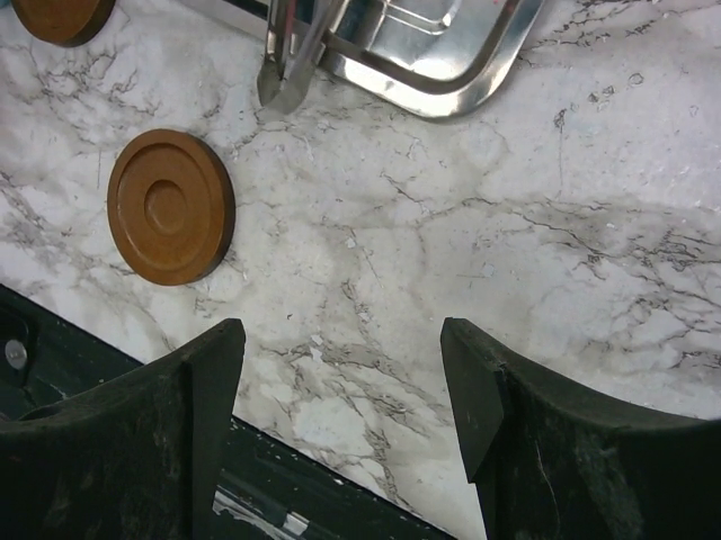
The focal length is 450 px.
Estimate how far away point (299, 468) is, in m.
0.309
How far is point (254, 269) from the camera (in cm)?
30.0
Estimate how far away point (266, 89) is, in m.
0.278
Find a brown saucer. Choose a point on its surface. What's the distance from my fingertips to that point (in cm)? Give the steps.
Where the fingertips would meet: at (342, 326), depth ≈ 14.9 cm
Brown saucer: at (171, 199), depth ≈ 31.2 cm
Ahead = object depth − fingertip depth = 31.2 − 14.9 = 16.3 cm
Right of the fingertips ≈ -12.8 cm
Down from the fingertips ≈ -7.0 cm
Distance = √(ahead² + right² + down²) = √(16.3² + (-12.8)² + (-7.0)²) = 21.9 cm
